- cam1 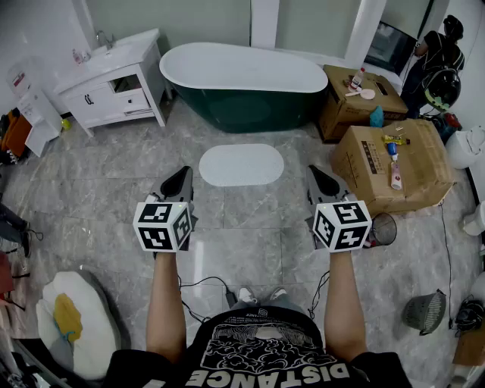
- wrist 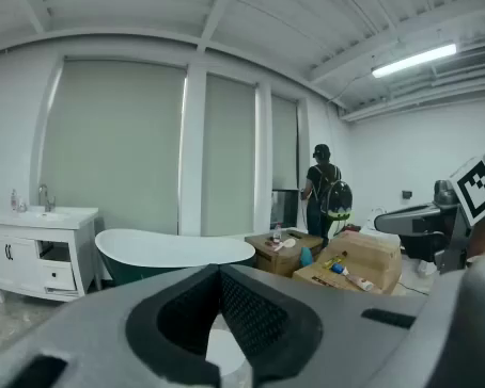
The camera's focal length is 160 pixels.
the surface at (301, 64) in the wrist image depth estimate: 7 feet
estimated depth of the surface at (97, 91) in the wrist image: 4 feet
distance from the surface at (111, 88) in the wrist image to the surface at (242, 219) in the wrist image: 7 feet
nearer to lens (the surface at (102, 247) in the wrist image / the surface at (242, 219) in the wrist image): the surface at (102, 247) in the wrist image
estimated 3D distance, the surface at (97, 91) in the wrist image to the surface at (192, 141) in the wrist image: 4 feet
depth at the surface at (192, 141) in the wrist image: 5 feet
